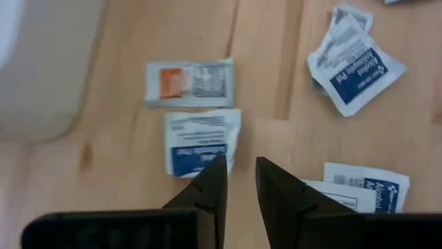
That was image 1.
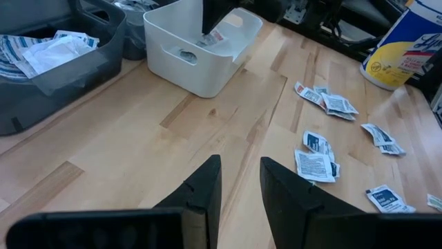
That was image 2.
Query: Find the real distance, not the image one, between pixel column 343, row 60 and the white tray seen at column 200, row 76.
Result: Roughly 18.8 in
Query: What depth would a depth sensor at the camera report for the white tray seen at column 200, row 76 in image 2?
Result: Roughly 13.5 in
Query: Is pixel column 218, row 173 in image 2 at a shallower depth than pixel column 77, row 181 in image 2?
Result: Yes
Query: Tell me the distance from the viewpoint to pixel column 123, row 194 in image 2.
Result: Roughly 9.3 in
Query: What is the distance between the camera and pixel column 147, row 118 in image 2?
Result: Roughly 12.1 in
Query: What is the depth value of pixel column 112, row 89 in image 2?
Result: Roughly 12.9 in
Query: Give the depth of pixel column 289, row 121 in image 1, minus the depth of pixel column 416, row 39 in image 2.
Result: -13.8 in
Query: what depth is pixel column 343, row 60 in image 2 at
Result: Roughly 24.6 in
